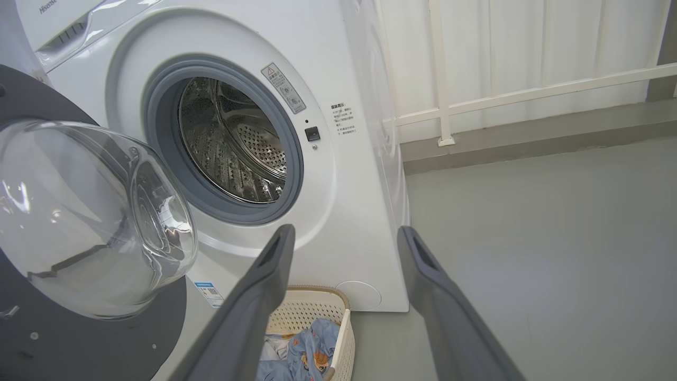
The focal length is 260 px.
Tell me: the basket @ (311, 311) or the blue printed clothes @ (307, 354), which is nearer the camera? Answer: It looks like the blue printed clothes is nearer.
